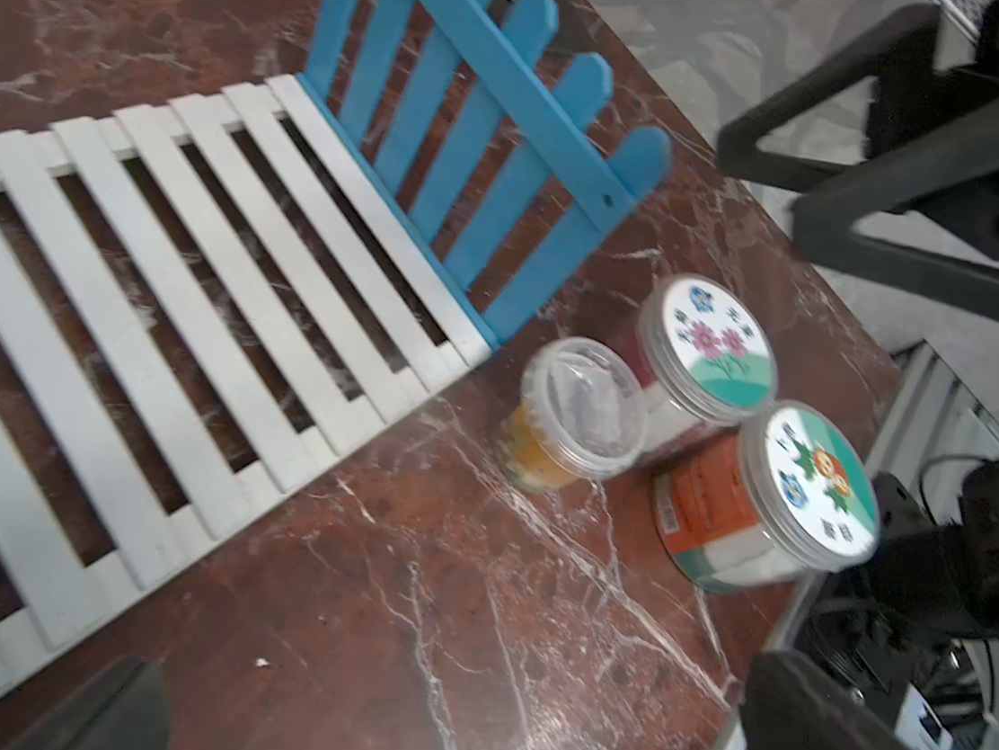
What's the overall length of the jar @ (765,509)?
A) 115 millimeters B) 215 millimeters
A)
How far from the camera would you say the jar @ (765,509) is?
A) 309 millimeters B) 146 millimeters C) 656 millimeters D) 1390 millimeters
A)
